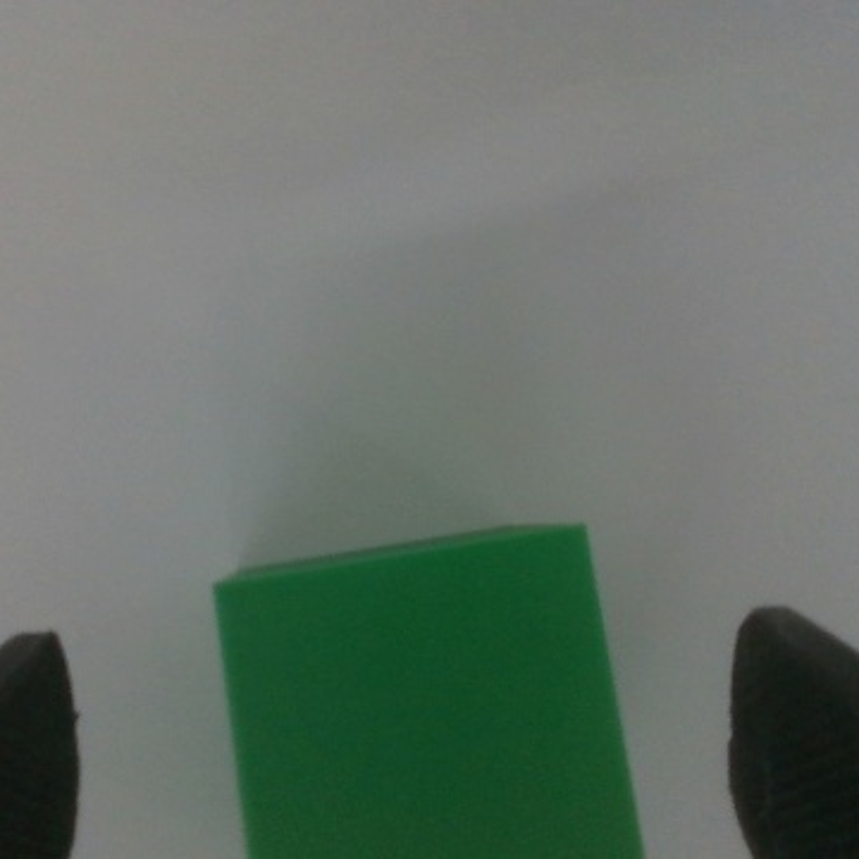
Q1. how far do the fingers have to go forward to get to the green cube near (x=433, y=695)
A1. 1.6 cm.

